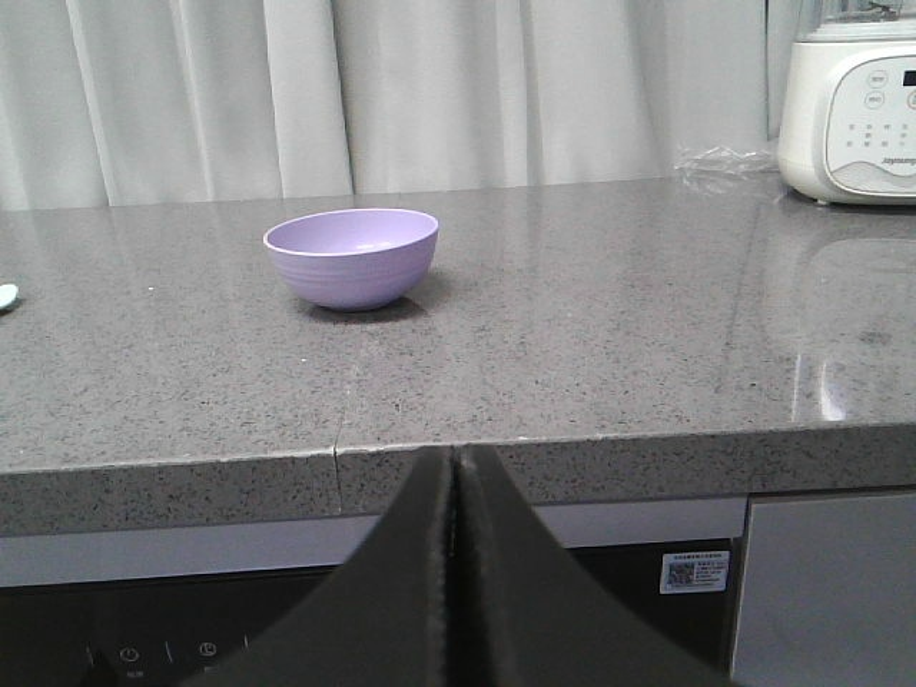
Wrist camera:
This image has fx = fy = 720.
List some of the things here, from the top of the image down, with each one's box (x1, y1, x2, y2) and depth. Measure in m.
- white blender: [777, 0, 916, 205]; 0.731 m
- clear plastic bag: [674, 146, 779, 195]; 0.965 m
- purple bowl: [263, 209, 438, 311]; 0.490 m

